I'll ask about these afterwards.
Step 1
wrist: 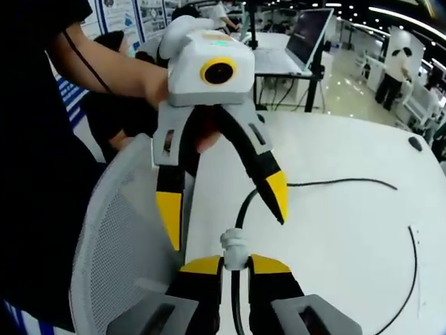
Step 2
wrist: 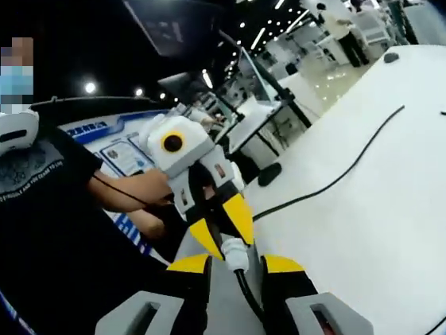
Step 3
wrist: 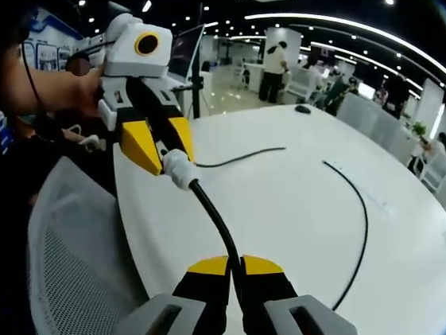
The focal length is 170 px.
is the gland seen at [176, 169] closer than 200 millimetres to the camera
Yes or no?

Yes

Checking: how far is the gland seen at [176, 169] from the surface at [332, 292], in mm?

Approx. 308 millimetres

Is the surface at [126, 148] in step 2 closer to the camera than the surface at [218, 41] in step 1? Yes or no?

No

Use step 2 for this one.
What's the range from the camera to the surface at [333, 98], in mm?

Approx. 2183 millimetres

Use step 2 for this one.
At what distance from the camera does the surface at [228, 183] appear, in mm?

Approx. 183 millimetres

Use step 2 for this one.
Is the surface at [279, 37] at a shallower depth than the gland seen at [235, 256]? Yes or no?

No

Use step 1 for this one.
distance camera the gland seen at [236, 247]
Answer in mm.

Approx. 110 millimetres

